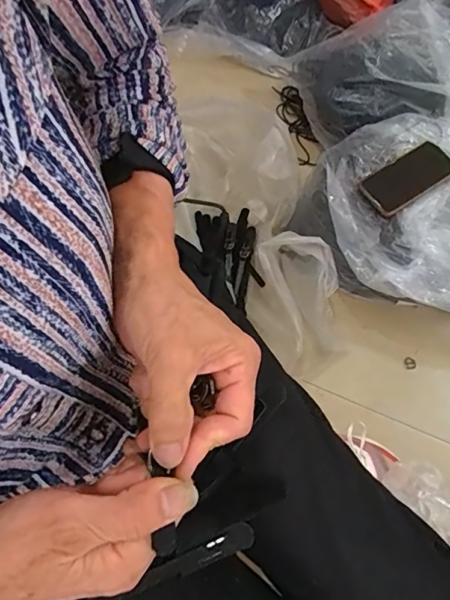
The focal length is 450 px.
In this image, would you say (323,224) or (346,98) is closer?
(323,224)

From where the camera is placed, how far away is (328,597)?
12.37 inches

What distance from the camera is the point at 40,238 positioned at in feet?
0.620

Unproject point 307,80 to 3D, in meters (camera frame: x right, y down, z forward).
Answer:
(0.170, -0.451, 0.901)

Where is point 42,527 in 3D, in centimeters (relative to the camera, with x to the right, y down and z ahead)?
(-7.8, 9.8, 20.6)

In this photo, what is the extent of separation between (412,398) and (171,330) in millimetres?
663

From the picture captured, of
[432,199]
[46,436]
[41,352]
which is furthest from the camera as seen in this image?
[432,199]

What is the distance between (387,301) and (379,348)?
3.72 inches

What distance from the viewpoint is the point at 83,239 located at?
20.6 cm

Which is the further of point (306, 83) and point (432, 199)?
point (306, 83)

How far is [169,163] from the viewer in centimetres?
29.9

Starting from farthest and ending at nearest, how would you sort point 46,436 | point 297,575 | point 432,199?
point 432,199 → point 297,575 → point 46,436

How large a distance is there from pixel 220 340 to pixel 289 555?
0.613ft

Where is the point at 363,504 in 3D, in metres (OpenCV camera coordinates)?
(0.106, 0.155, 0.342)

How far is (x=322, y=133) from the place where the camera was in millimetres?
940

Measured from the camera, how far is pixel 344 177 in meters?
0.743

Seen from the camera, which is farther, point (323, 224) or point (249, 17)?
point (249, 17)

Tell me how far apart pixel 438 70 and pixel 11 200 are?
0.895m

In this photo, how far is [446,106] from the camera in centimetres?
81.8

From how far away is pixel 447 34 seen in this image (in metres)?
0.829

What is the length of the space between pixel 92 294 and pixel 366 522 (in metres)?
0.261

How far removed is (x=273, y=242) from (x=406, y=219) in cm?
21.7

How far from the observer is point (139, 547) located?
0.704 feet
